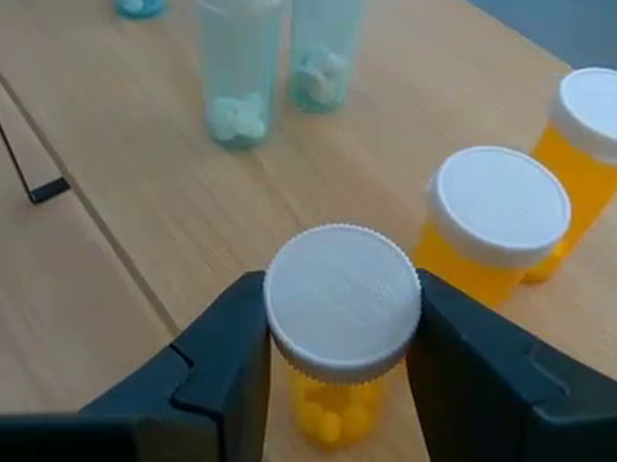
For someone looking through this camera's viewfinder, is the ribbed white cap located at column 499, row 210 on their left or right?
right

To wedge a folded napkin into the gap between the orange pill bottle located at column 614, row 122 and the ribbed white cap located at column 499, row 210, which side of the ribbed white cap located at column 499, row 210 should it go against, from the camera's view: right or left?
right

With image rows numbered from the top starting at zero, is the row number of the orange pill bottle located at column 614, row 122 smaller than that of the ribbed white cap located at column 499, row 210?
yes

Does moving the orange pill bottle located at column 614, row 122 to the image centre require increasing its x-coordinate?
no

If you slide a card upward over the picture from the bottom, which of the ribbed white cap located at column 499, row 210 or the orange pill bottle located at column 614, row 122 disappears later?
the orange pill bottle

